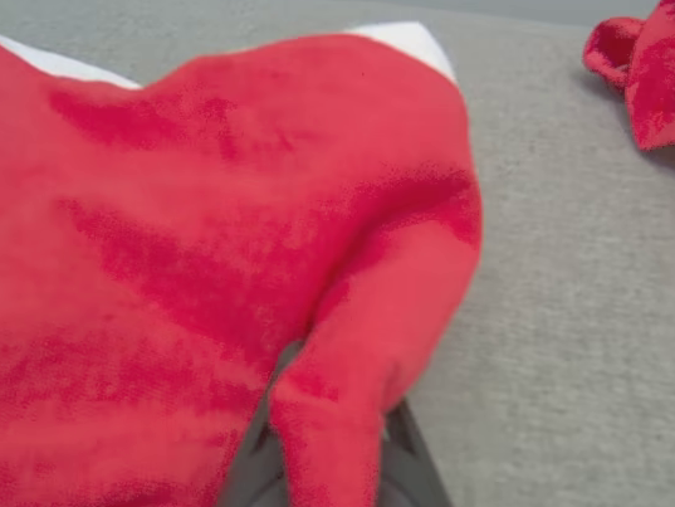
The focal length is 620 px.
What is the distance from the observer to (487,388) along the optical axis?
127mm

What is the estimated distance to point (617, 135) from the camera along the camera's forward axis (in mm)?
205

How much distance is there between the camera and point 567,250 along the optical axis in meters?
0.160

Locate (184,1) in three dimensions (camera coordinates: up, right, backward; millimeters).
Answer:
(102, -63, -263)

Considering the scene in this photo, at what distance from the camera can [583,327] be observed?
14.1cm

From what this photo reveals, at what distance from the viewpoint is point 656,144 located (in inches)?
7.47

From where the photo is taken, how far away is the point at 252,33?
24.3 cm

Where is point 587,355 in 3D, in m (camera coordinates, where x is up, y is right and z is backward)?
(-0.022, 0.055, -0.135)

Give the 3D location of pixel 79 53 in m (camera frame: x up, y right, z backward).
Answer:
(0.068, -0.089, -0.218)

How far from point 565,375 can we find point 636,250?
50 millimetres

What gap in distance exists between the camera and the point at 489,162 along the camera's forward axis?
0.186 metres

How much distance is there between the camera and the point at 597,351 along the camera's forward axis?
0.448ft

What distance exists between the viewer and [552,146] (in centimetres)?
19.6

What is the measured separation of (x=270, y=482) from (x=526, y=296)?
91 millimetres

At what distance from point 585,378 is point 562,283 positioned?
1.10 inches

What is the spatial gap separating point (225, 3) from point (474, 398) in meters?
0.209

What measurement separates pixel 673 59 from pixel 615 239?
0.087 meters
